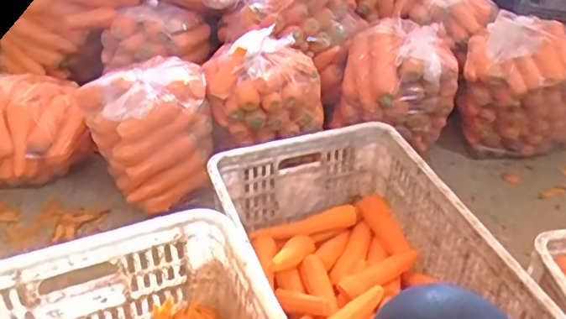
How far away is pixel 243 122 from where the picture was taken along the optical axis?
1258 millimetres

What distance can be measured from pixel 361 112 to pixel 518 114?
1.168 ft

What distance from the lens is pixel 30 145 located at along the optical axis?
130.5 centimetres

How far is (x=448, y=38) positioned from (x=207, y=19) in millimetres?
642

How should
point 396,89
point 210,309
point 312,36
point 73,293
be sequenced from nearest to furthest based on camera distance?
point 73,293 < point 210,309 < point 396,89 < point 312,36

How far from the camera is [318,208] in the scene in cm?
116.2

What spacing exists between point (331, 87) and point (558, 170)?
0.59 meters

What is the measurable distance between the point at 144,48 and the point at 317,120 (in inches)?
18.39

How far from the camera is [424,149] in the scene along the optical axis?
4.823ft

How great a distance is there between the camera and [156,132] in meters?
1.18

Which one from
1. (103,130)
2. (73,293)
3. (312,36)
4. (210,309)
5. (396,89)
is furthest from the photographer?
(312,36)

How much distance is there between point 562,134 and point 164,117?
0.93 m

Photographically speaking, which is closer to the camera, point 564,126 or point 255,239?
point 255,239

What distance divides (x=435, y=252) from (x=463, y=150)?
0.66 m

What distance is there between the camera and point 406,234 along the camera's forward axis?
3.557ft

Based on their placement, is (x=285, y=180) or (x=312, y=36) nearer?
(x=285, y=180)

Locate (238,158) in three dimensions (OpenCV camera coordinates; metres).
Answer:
(-0.078, -0.002, 1.044)

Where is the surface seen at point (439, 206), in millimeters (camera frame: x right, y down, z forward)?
(257, 76, 962)

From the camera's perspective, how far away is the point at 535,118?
4.456ft

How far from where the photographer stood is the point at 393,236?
43.30 inches

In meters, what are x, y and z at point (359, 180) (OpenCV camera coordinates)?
(0.152, 0.041, 1.163)

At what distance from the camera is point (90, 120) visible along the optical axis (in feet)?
3.94

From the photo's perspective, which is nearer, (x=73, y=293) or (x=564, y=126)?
(x=73, y=293)
